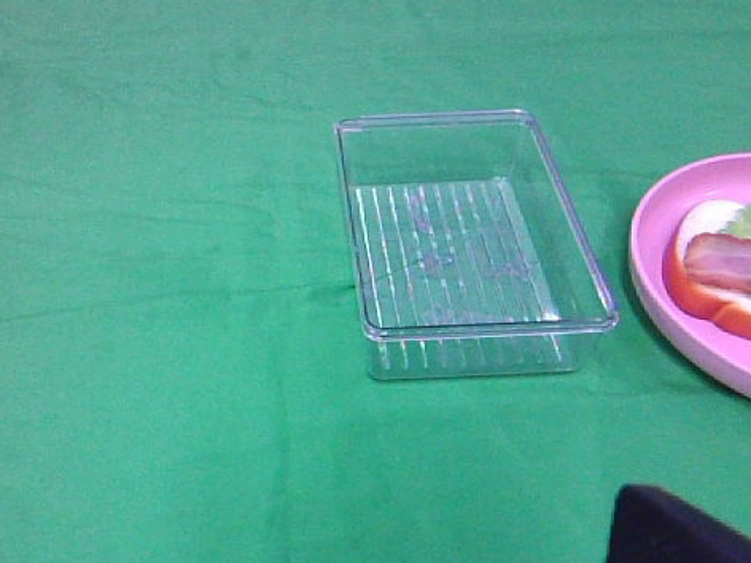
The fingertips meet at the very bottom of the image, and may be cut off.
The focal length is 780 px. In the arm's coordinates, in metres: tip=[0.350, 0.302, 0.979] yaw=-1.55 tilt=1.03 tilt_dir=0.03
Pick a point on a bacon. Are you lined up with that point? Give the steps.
Bacon: at (721, 261)
Where the gripper would land, going straight down: below the image
Error right in the image ≈ 0.244 m
Error up in the image ≈ 0.259 m
Image right, in the arm's axes = (cos(yaw), sin(yaw)) = (cos(-1.55), sin(-1.55)) = (0.021, -1.000)
Image up, in the arm's axes = (-sin(yaw), cos(yaw)) = (1.000, 0.021)
Move = error right × image right + error up × image up = 0.244 × (0.021, -1.000) + 0.259 × (1.000, 0.021) = (0.264, -0.239) m
New position = tip + move = (0.350, 0.302) + (0.264, -0.239) = (0.614, 0.063) m
Distance to move = √(0.264² + (-0.239)²) = 0.356 m
Lined up (within 0.02 m)? 0.356 ≥ 0.02, so no
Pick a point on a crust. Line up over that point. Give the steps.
Crust: at (689, 295)
Where the gripper would land, going straight down: below the image
Error right in the image ≈ 0.235 m
Error up in the image ≈ 0.255 m
Image right, in the arm's axes = (cos(yaw), sin(yaw)) = (cos(-1.55), sin(-1.55)) = (0.021, -1.000)
Image up, in the arm's axes = (-sin(yaw), cos(yaw)) = (1.000, 0.021)
Move = error right × image right + error up × image up = 0.235 × (0.021, -1.000) + 0.255 × (1.000, 0.021) = (0.260, -0.230) m
New position = tip + move = (0.350, 0.302) + (0.260, -0.230) = (0.610, 0.072) m
Distance to move = √(0.260² + (-0.230)²) = 0.347 m
Lined up already (within 0.02 m)? 0.347 ≥ 0.02, so no
